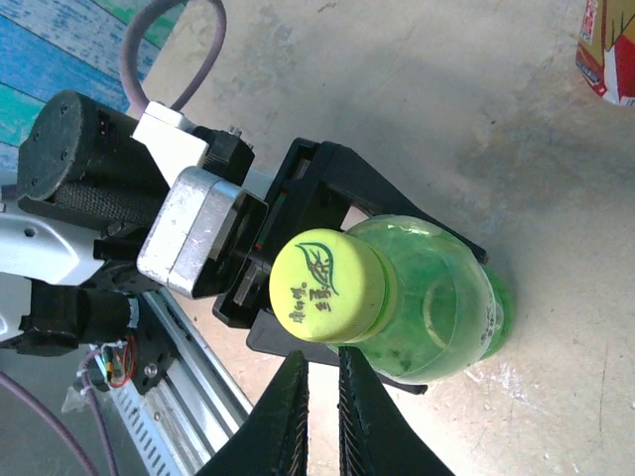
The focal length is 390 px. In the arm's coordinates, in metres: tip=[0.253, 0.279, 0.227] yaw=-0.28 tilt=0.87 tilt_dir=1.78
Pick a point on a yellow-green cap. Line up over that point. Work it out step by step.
Yellow-green cap: at (327, 286)
Going straight down, the gripper lands at: (383, 360)
Error right in the picture ≈ 0.003 m
Error up in the picture ≈ 0.020 m
Picture right, in the arm's axes = (cos(yaw), sin(yaw)) = (cos(-0.28), sin(-0.28)) = (0.961, -0.276)
Picture up, in the arm's axes = (-sin(yaw), cos(yaw)) = (0.276, 0.961)
Move = error right · picture right + error up · picture up = 0.003 · (0.961, -0.276) + 0.020 · (0.276, 0.961) = (0.008, 0.018) m
New position = tip + move = (0.253, 0.279) + (0.008, 0.018) = (0.261, 0.297) m
Distance to move = √(0.008² + 0.018²) = 0.01970 m
Lined up before moving (within 0.02 m)? 0.01970 < 0.02, so yes
